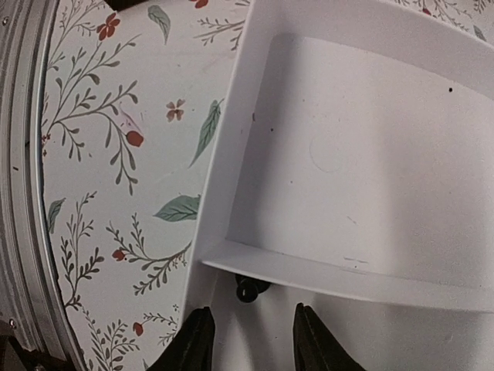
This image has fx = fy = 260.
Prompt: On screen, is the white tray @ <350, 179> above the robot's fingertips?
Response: Yes.

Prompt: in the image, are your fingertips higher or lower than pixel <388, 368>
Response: In the image, the fingertips appear higher than pixel <388, 368>.

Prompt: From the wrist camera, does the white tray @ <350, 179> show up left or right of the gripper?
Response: Pretty sure it's right.

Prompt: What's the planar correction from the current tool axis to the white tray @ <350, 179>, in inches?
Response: You'd move 1.7 in to the right and 1.7 in up.

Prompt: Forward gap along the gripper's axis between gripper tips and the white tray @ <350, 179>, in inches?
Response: Something like 1.3 in.

